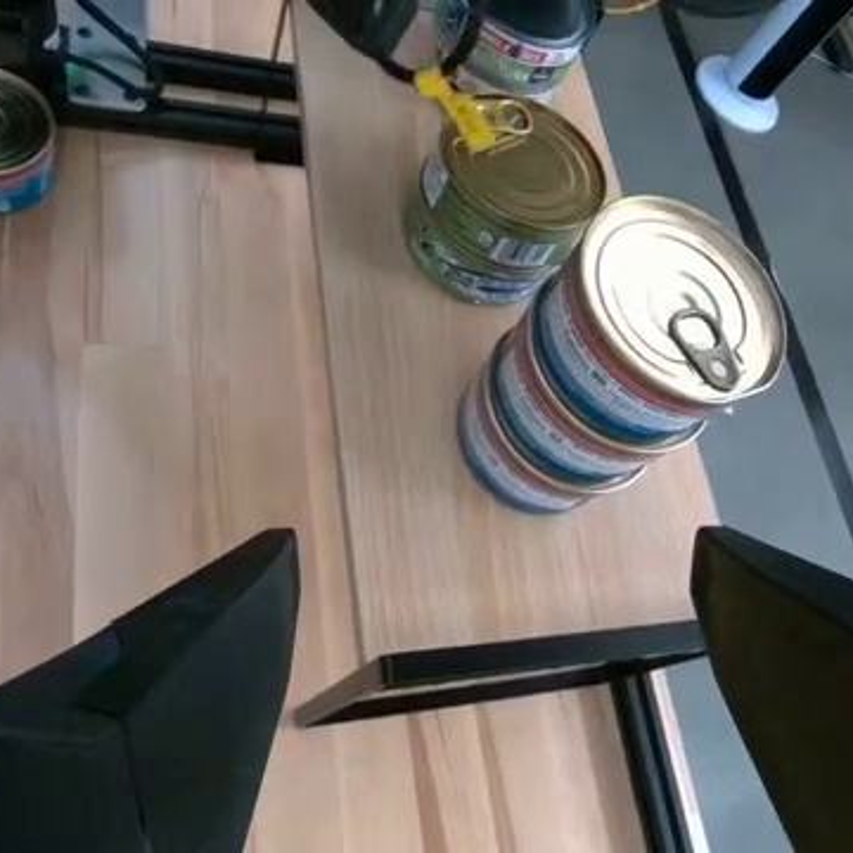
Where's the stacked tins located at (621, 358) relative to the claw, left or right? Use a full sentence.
Compared with the jaws, the stacked tins located at (621, 358) are off to the right.
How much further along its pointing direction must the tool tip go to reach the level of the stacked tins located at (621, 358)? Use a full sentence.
In the pointing direction, the distance still to close between the jaws and the stacked tins located at (621, 358) is 153 millimeters.
